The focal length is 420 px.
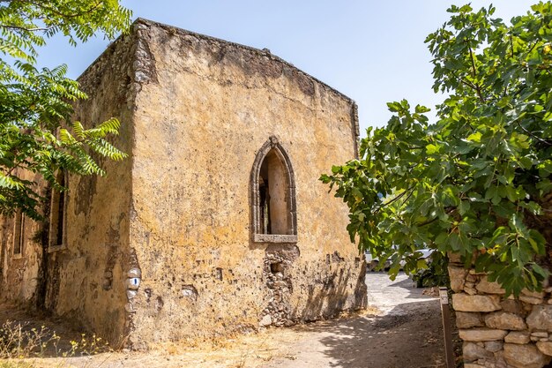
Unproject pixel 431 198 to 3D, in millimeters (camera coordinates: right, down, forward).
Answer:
(1237, 112, 3316)

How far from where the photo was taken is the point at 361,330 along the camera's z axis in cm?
775

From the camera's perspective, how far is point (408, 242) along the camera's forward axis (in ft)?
11.7

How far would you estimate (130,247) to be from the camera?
6.15 meters

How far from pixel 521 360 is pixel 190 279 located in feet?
15.3

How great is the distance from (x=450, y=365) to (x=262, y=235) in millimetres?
3967

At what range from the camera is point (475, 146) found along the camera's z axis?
3.15 metres

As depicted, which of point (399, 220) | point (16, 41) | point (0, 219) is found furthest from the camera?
point (0, 219)

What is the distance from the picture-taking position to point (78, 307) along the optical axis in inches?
284

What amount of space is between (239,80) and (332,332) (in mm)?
5014

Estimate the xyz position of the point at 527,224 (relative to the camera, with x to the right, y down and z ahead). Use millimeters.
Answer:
(2227, 359, 3691)

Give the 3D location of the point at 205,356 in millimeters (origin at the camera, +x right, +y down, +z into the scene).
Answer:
(-985, 2428, 5863)

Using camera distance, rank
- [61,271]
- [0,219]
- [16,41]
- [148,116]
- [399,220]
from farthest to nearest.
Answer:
1. [0,219]
2. [61,271]
3. [148,116]
4. [16,41]
5. [399,220]

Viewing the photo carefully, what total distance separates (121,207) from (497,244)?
5.23m

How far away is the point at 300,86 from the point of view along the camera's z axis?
9.26 m

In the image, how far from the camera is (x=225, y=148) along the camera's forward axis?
7527mm

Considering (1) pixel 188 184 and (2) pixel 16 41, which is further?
(1) pixel 188 184

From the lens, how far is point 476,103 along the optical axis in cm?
478

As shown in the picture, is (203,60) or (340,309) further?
(340,309)

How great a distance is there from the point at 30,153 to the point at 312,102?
19.3ft

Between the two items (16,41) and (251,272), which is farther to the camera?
(251,272)

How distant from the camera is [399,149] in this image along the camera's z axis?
164 inches

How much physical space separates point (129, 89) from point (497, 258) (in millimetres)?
5740
